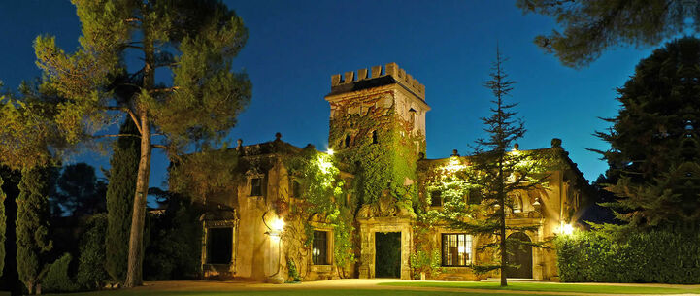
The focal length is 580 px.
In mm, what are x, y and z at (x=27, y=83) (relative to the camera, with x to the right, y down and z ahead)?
(-9293, -1847, 16766)

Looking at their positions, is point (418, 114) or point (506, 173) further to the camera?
point (418, 114)

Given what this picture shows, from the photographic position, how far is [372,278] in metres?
24.9

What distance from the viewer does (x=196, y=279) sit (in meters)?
22.6

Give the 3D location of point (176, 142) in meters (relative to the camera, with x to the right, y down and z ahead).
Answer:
(-5.35, -0.18, 17.89)

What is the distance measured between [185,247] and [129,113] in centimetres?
668

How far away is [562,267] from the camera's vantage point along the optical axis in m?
21.6

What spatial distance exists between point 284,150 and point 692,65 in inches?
588

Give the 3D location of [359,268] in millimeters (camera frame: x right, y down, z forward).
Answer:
(421, 5221, 25219)

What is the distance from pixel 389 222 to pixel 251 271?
646 cm

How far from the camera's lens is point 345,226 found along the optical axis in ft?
81.6

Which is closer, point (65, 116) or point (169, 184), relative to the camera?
point (65, 116)

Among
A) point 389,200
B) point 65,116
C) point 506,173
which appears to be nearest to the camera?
point 65,116

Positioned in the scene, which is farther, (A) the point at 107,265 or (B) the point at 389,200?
(B) the point at 389,200

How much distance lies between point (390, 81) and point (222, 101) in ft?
34.2

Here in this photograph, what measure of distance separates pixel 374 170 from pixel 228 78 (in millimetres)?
9996

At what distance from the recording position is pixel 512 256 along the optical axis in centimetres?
2469

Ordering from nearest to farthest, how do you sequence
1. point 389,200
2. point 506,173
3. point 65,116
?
point 65,116 < point 506,173 < point 389,200

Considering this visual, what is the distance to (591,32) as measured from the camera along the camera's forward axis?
29.5ft

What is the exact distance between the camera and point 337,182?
24.5 m

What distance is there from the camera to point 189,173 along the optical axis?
18.9 metres

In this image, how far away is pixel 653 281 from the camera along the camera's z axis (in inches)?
782

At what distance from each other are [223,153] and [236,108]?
1.78m
